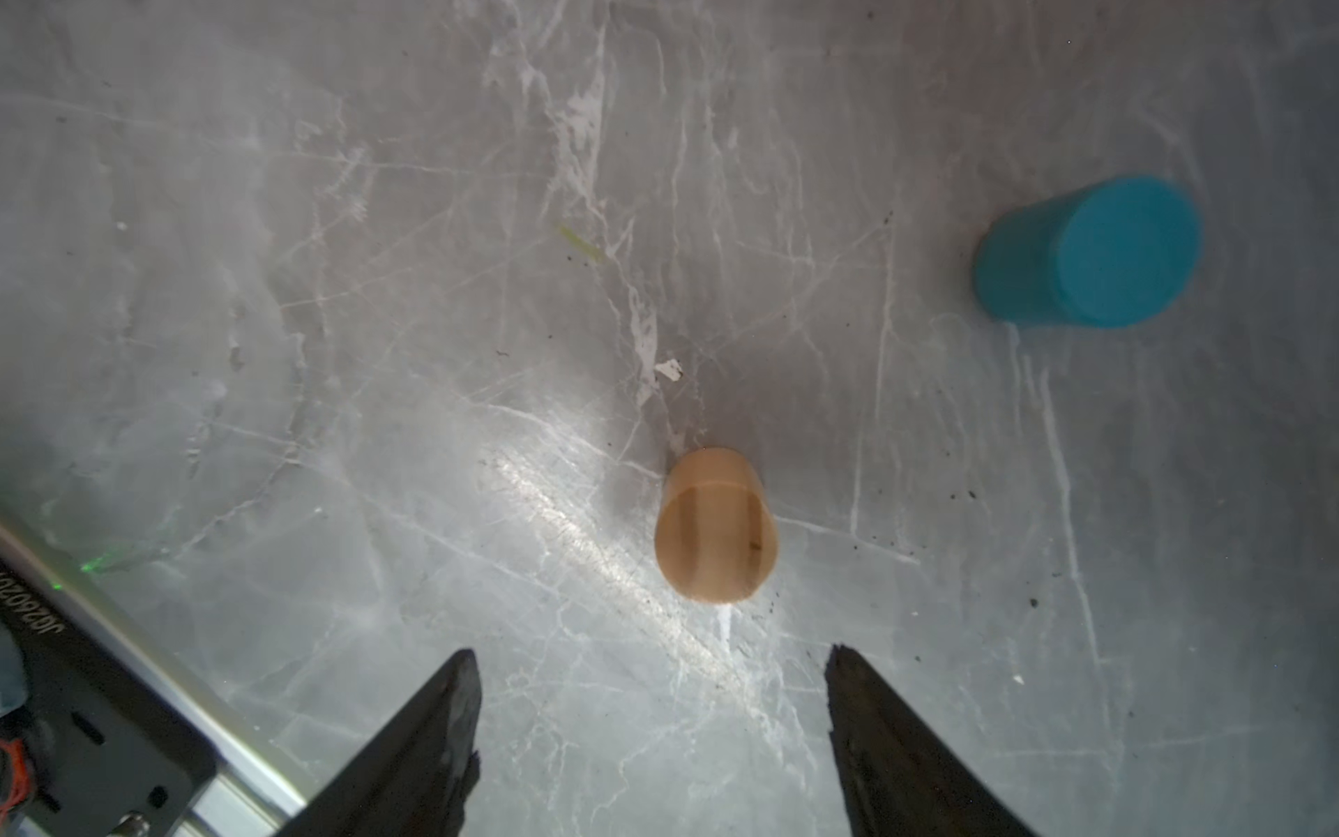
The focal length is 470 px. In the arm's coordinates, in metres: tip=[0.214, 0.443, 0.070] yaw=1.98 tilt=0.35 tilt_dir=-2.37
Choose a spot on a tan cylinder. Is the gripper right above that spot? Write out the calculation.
Tan cylinder: pixel (713, 527)
Where the gripper would land: (671, 552)
Offset right in the picture ≈ 0.012 m
Offset up in the picture ≈ 0.020 m
Picture right, in the arm's axes = (cos(yaw), sin(yaw)) = (cos(1.98), sin(1.98)) = (-0.398, 0.917)
Picture up, in the arm's axes = (-sin(yaw), cos(yaw)) = (-0.917, -0.398)
Move = offset right × picture right + offset up × picture up = 0.012 × (-0.398, 0.917) + 0.020 × (-0.917, -0.398) = (-0.023, 0.003) m
Target = tip + move = (0.214, 0.443) + (-0.023, 0.003) = (0.191, 0.446) m
Length of the move = √((-0.023)² + 0.003²) = 0.023 m
Lined up (within 0.02 m)? 0.023 ≥ 0.02, so no
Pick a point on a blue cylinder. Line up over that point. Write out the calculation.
Blue cylinder: pixel (1090, 257)
Where the gripper would land: (671, 552)
Offset right in the picture ≈ 0.088 m
Offset up in the picture ≈ 0.078 m
Picture right, in the arm's axes = (cos(yaw), sin(yaw)) = (cos(1.98), sin(1.98)) = (-0.398, 0.917)
Picture up, in the arm's axes = (-sin(yaw), cos(yaw)) = (-0.917, -0.398)
Move = offset right × picture right + offset up × picture up = 0.088 × (-0.398, 0.917) + 0.078 × (-0.917, -0.398) = (-0.107, 0.050) m
Target = tip + move = (0.214, 0.443) + (-0.107, 0.050) = (0.107, 0.493) m
Length of the move = √((-0.107)² + 0.050²) = 0.118 m
Lined up to begin with (within 0.02 m)? 0.118 ≥ 0.02, so no
